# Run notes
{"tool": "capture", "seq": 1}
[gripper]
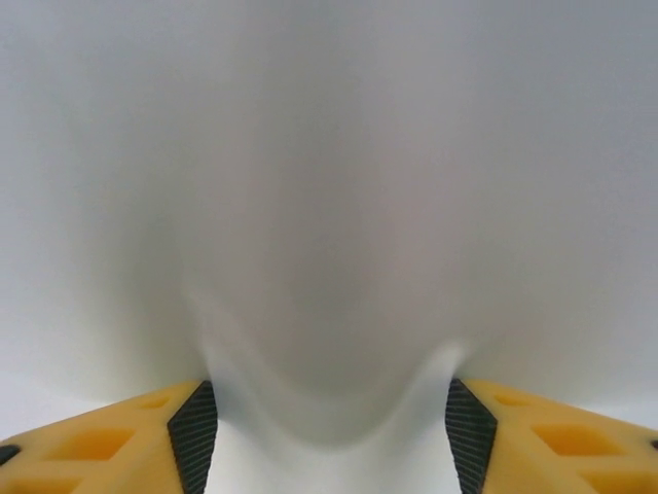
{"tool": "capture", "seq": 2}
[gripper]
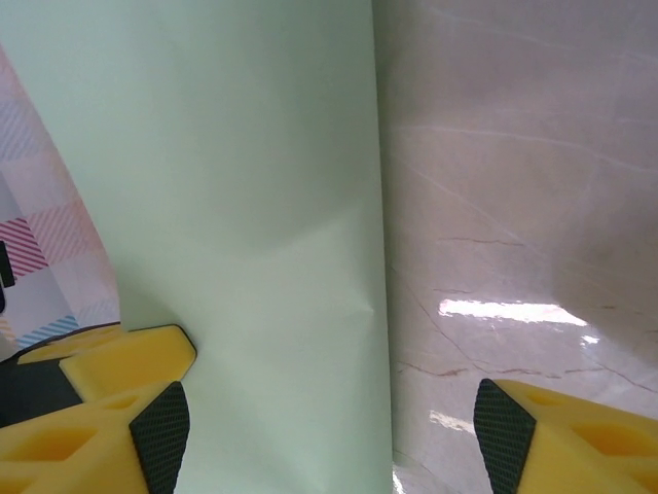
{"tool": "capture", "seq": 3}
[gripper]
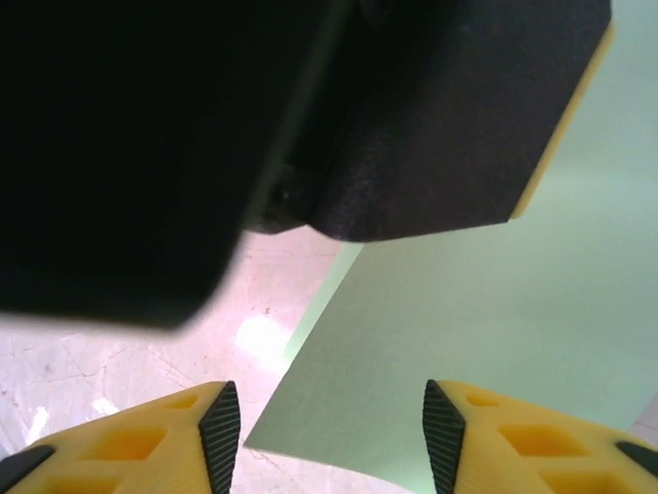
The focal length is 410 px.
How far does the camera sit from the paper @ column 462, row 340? Roughly 12.9 centimeters from the viewpoint.
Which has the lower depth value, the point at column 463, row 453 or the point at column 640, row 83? The point at column 463, row 453, it seems.
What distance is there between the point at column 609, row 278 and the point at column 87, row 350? That's roughly 21.4 centimeters.
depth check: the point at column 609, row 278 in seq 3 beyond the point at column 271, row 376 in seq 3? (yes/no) No
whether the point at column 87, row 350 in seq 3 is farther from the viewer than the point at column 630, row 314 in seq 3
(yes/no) Yes
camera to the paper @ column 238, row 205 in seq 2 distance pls Somewhere near 12.0 centimeters.
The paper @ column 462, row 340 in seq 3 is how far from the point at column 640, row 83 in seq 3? approx 9.1 centimeters
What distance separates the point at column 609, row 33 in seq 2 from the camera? 7.4 centimeters, roughly.
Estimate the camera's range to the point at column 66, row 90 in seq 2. Estimated at 11.7 centimeters.
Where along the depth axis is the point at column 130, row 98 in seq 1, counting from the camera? I'd say 6.5 centimeters.
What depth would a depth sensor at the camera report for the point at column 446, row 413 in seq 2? 14.3 centimeters, roughly.
